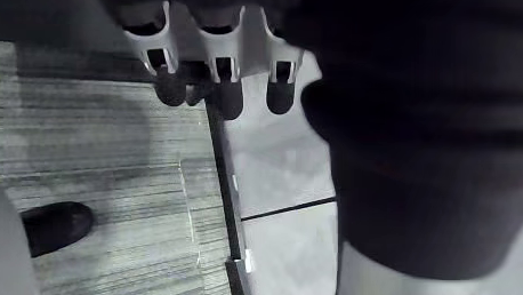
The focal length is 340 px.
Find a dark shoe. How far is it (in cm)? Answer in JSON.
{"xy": [55, 225], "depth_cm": 51.1}
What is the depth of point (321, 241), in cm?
47.5
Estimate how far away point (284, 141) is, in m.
0.524
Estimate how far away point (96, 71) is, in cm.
61.7
